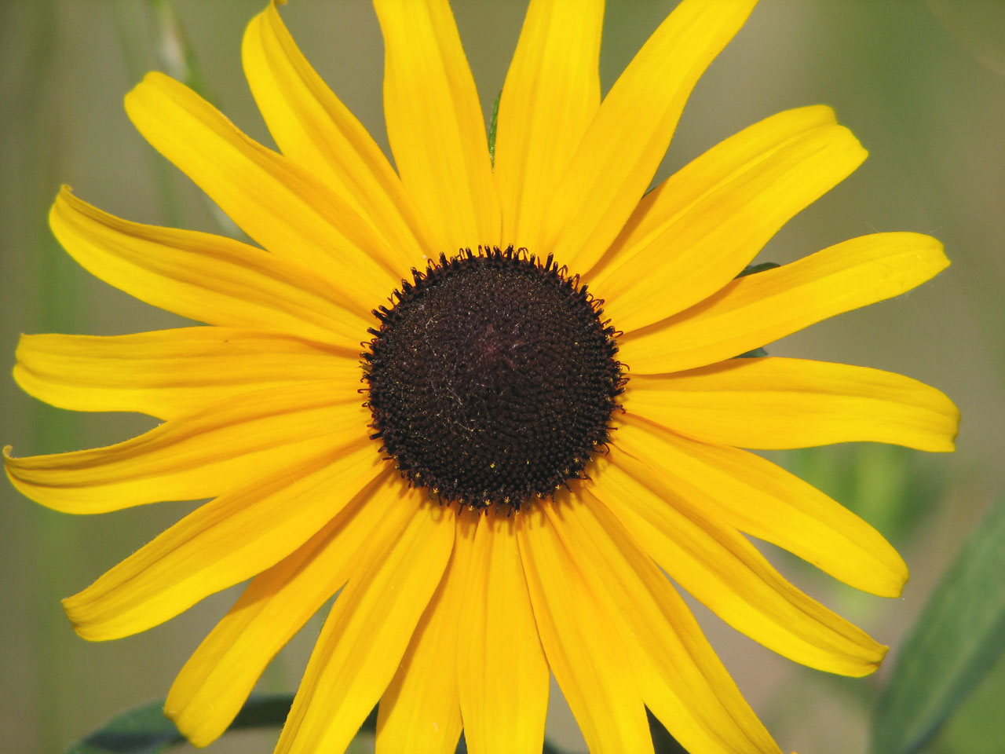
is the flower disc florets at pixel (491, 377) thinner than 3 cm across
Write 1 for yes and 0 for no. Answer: 1
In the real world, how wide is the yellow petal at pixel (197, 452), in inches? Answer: about 0.2 in
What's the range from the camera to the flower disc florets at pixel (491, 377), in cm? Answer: about 9.1 cm
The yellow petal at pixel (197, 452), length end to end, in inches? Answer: about 1.0 in
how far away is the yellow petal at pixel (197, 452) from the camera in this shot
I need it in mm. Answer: about 93 mm
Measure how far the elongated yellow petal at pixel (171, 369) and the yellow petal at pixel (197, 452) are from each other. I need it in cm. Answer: about 0.6 cm
